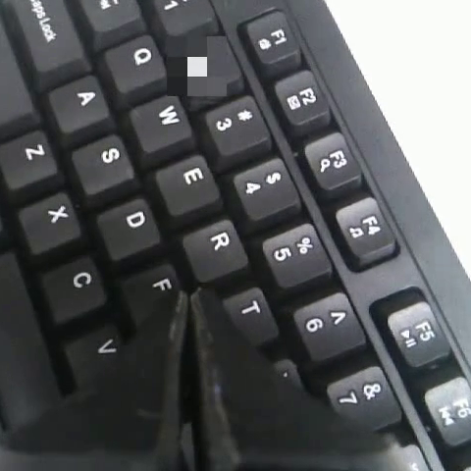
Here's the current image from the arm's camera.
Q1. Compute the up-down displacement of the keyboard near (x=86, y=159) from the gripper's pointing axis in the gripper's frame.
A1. up 4.2 cm

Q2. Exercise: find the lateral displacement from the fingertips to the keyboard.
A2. left 2.7 cm

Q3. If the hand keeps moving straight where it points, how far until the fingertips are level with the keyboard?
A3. 2.9 cm

